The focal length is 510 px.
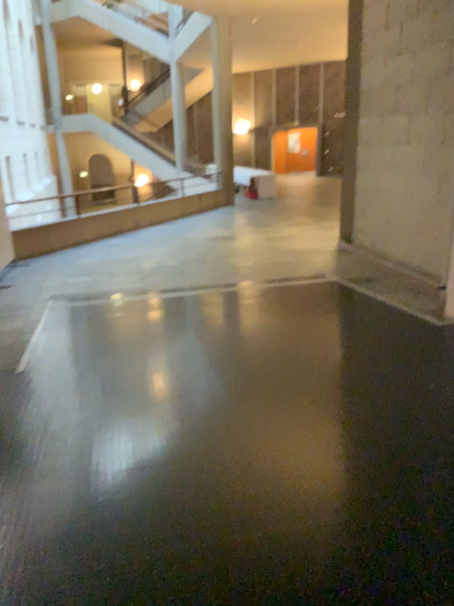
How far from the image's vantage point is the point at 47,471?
254cm

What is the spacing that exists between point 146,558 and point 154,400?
1397 mm

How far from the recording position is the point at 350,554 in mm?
1906

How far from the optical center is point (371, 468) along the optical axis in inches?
95.8

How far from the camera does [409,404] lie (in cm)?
302

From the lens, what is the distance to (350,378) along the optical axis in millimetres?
3418

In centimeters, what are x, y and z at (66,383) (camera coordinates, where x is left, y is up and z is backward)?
(113, -62, -362)

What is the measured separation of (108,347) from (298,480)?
2331 mm

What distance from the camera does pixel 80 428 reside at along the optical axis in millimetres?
2945

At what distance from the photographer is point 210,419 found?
3.00 meters

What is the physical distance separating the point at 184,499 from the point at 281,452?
585 millimetres

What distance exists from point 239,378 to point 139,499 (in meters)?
1.37

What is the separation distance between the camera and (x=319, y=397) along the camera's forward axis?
3.19m

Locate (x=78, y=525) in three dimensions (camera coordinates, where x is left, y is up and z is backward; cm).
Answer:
(62, -96, -214)

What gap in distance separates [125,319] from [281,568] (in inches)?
131

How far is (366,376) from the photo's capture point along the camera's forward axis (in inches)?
135

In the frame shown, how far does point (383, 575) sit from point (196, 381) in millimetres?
1936

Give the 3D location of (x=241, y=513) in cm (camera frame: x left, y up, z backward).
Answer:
(-6, -92, -216)
